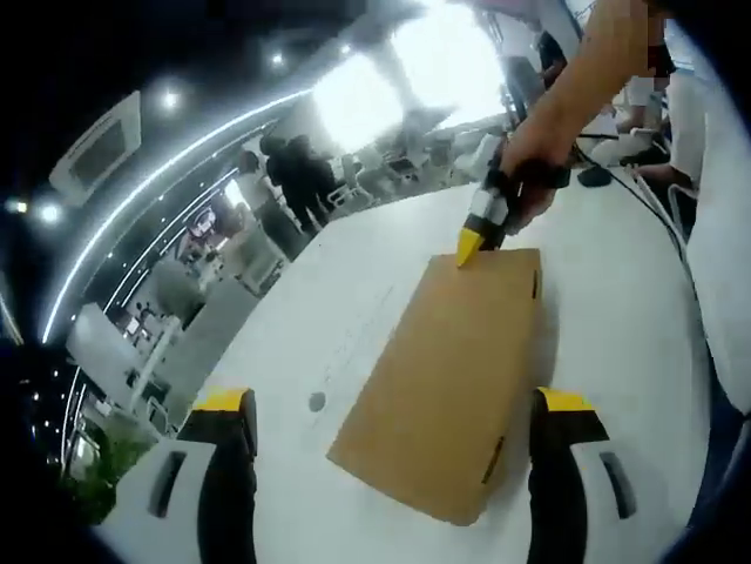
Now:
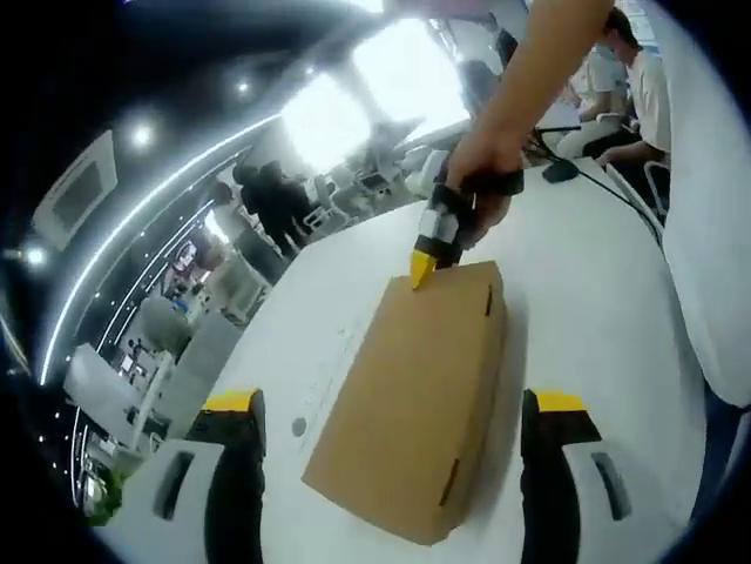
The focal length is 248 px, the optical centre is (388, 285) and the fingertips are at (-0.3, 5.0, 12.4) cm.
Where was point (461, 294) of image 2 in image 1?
[504, 277]
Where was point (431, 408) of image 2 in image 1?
[475, 385]
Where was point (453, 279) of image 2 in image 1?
[496, 262]
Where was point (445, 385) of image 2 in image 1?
[490, 363]
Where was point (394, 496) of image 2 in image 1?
[433, 475]
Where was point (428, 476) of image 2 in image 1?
[470, 454]
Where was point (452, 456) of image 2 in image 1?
[496, 434]
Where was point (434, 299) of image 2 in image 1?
[478, 279]
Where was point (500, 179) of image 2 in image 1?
[551, 170]
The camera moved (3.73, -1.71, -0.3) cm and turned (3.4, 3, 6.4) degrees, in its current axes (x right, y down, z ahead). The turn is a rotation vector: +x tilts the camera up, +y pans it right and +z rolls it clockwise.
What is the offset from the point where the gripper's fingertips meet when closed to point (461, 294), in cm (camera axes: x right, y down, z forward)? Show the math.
Match in image 1: (504, 277)
Lens distortion: too large to triangulate
Depth by eye ≈ 26.5 cm
Right of the camera ≈ 8.1 cm
Down from the camera ≈ 1.0 cm
From the fingertips = (right, down, depth) - fingertips = (8.1, 1.0, 26.5) - (-0.3, 5.0, 12.4) = (8.4, -4.0, 14.1) cm
Between the fingers? no
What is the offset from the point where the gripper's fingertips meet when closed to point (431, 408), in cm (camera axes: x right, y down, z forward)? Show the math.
Match in image 1: (475, 385)
Lens distortion: too large to triangulate
Depth by eye ≈ 19.3 cm
Right of the camera ≈ 3.7 cm
Down from the camera ≈ 10.5 cm
From the fingertips = (right, down, depth) - fingertips = (3.7, 10.5, 19.3) - (-0.3, 5.0, 12.4) = (4.0, 5.5, 6.9) cm
Between the fingers? no
